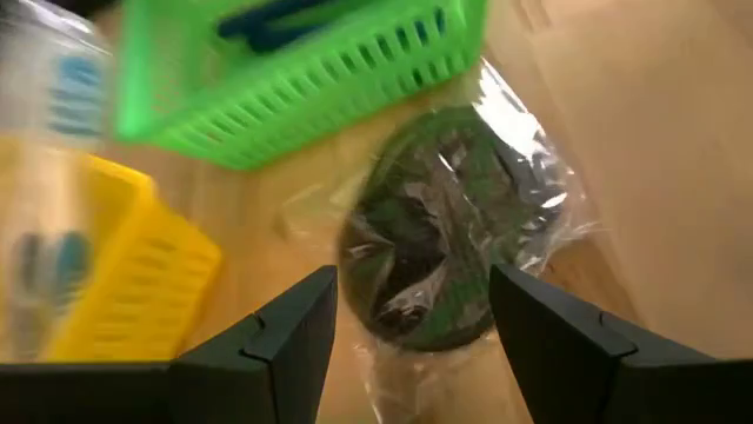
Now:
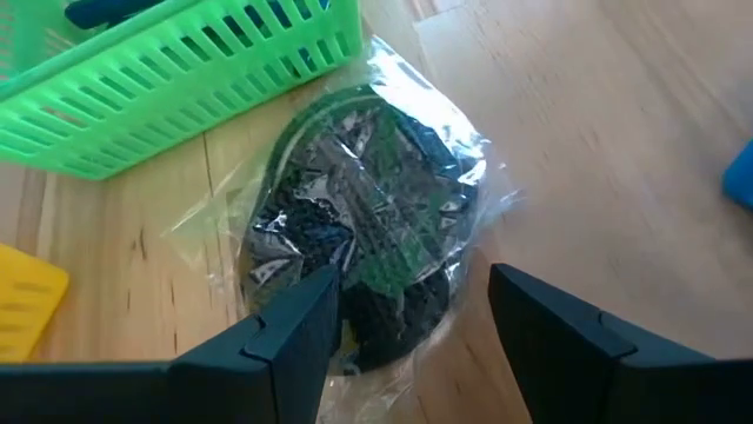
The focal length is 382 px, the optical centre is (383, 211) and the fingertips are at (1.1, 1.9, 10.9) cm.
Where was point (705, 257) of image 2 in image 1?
out of view
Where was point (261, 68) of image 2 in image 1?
[391, 81]
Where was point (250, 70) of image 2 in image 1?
[381, 82]
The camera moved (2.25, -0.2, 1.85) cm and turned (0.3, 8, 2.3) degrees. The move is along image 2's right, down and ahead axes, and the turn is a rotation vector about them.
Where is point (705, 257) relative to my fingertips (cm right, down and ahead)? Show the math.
In image 1: out of view, so can't triangulate
Depth by eye ≈ 9.8 cm
Right of the camera = (x - centre x) * depth / focal length = (705 - 383) * 9.8 / 382 = 8.3 cm
Down from the camera = (y - centre y) * depth / focal length = (257 - 211) * 9.8 / 382 = 1.2 cm
From the fingertips = (right, down, depth) - fingertips = (8.3, 1.2, 9.8) - (1.1, 1.9, 10.9) = (7.2, -0.7, -1.1) cm
Between the fingers? no
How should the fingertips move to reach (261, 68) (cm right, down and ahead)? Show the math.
In image 1: (391, 81)
Lens distortion: small
Without the rotation = (391, 81) rotated by (-0.3, -8, -2.3) degrees = (332, 83)
Parallax in x = 332 - 261 = 71 px
Pixels from centre = 332 - 383 = -51 px
Depth = (focal length * move right - pixels from centre * move ahead) / parallax = (382 * 2.25 - (-51) * 1.85) / 71 = (859.5 - (-94.35)) / 71 = 953.85 / 71 = 13.4 cm
Right of the camera = (x - centre x) * depth / focal length = (261 - 383) * 13.4 / 382 = -4.3 cm
Down from the camera = (y - centre y) * depth / focal length = (68 - 211) * 13.4 / 382 = -5.0 cm
From the fingertips = (right, down, depth) - fingertips = (-4.3, -5.0, 13.4) - (1.1, 1.9, 10.9) = (-5.4, -6.9, 2.5) cm
Between the fingers? no
